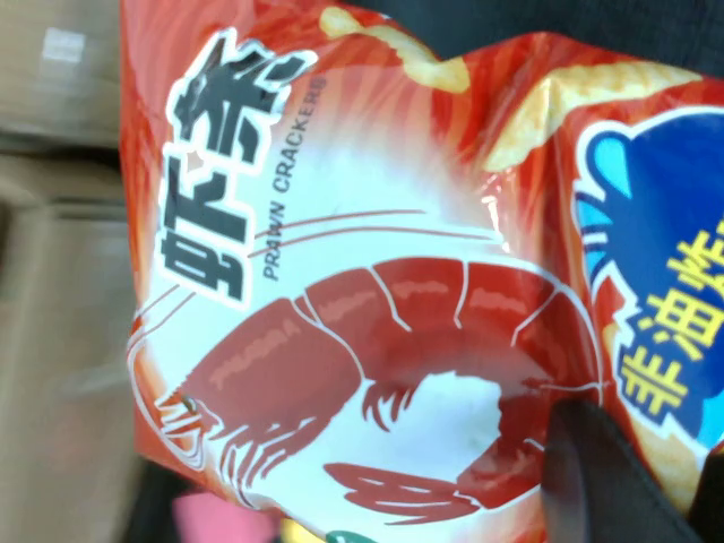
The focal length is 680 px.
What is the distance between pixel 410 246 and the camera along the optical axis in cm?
11.0

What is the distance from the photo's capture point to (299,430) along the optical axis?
0.126 m

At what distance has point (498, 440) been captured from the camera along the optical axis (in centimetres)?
11.2

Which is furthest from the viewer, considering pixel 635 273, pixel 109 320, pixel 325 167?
pixel 109 320

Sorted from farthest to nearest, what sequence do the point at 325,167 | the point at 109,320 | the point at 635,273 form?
the point at 109,320 → the point at 325,167 → the point at 635,273

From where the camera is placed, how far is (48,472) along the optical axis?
30.1 centimetres

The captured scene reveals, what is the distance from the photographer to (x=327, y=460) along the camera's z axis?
0.124 metres

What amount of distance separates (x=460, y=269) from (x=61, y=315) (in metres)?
0.228

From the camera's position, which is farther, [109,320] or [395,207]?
[109,320]

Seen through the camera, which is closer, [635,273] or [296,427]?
[635,273]

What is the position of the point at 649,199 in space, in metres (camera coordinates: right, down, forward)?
(0.040, -0.011, 0.094)

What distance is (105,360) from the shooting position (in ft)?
1.042

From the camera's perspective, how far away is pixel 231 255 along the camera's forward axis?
0.125 meters

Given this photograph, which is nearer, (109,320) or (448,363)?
(448,363)

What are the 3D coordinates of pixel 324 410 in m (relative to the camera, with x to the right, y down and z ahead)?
(-0.006, 0.023, 0.123)

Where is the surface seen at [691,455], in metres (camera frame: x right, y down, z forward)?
(0.044, 0.023, 0.091)

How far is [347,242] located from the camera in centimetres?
11.4

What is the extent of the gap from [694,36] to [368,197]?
0.287 m

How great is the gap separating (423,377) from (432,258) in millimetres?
20

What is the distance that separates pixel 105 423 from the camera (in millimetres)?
331

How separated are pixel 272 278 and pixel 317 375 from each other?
1.9 cm

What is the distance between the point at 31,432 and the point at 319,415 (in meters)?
0.210

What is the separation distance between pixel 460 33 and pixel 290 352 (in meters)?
0.286
